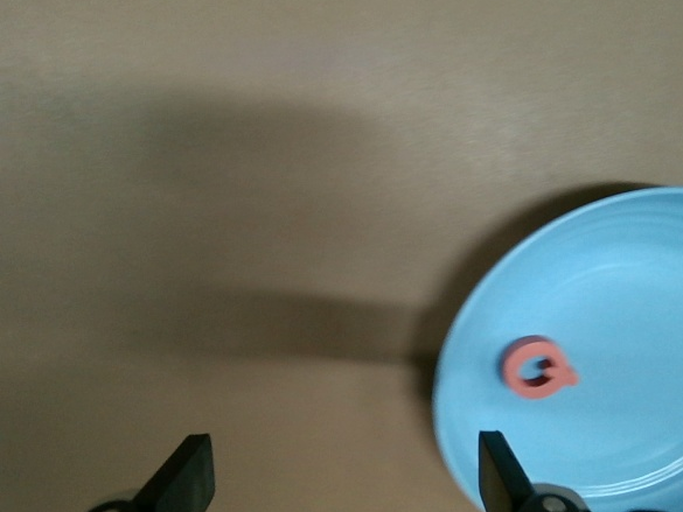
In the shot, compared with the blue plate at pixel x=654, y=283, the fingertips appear lower.
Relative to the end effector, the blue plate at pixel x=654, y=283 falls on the right.
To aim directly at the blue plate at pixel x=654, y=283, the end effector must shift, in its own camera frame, up.
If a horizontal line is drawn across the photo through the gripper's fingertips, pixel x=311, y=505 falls below it.
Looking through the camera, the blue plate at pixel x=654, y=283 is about 224mm away.
